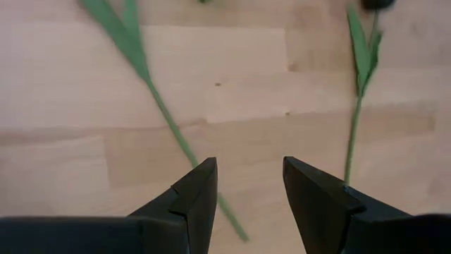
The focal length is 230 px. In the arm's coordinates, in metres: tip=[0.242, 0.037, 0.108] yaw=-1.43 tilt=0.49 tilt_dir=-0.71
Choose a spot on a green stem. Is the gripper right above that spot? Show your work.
Green stem: pixel (173, 128)
Where the gripper would land: (192, 144)
Error right in the image ≈ -0.018 m
Error up in the image ≈ 0.016 m
Image right, in the arm's axes = (cos(yaw), sin(yaw)) = (cos(-1.43), sin(-1.43)) = (0.140, -0.990)
Image up, in the arm's axes = (-sin(yaw), cos(yaw)) = (0.990, 0.140)
Move = error right · image right + error up · image up = -0.018 · (0.140, -0.990) + 0.016 · (0.990, 0.140) = (0.013, 0.020) m
New position = tip + move = (0.242, 0.037) + (0.013, 0.020) = (0.255, 0.057) m
Distance to move = √(0.013² + 0.020²) = 0.024 m
Lined up (within 0.02 m)? 0.024 ≥ 0.02, so no
